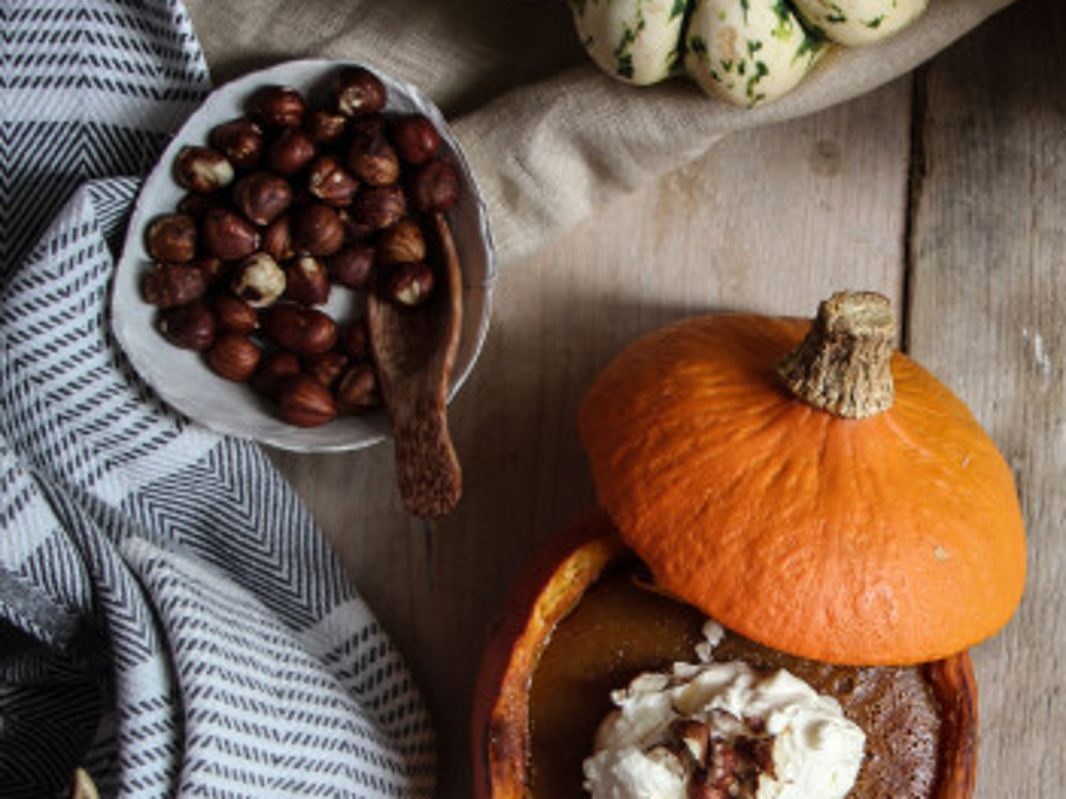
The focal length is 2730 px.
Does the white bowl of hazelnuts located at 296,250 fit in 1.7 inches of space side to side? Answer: No
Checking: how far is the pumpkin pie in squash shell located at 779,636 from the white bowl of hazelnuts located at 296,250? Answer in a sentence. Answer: Between the pumpkin pie in squash shell located at 779,636 and the white bowl of hazelnuts located at 296,250, the distance is 6.6 inches.
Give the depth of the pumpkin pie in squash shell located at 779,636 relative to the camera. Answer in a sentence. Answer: The distance between the camera and the pumpkin pie in squash shell located at 779,636 comes out to 27.9 inches.
